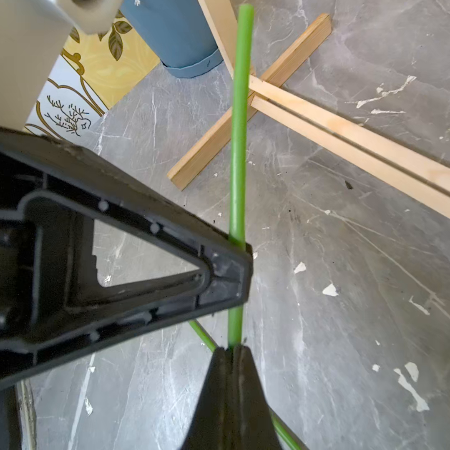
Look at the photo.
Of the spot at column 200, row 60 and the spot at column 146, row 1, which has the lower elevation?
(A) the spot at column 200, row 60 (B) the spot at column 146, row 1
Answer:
(A) the spot at column 200, row 60
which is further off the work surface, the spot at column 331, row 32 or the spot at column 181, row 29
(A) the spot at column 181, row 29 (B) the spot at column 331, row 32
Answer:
(A) the spot at column 181, row 29
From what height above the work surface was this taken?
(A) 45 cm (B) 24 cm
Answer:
(B) 24 cm
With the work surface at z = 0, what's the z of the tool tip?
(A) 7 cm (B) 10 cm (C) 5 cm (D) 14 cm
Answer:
(D) 14 cm
